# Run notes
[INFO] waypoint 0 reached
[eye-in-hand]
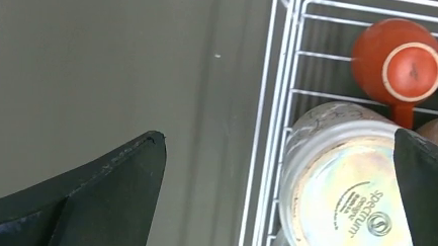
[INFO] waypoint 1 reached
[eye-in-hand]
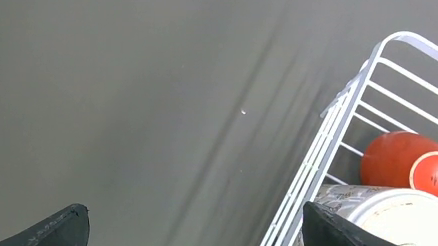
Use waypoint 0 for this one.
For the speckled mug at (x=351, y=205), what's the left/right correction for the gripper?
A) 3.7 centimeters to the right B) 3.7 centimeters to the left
A)
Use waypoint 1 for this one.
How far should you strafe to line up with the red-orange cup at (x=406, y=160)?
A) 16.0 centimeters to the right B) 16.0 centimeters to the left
A)
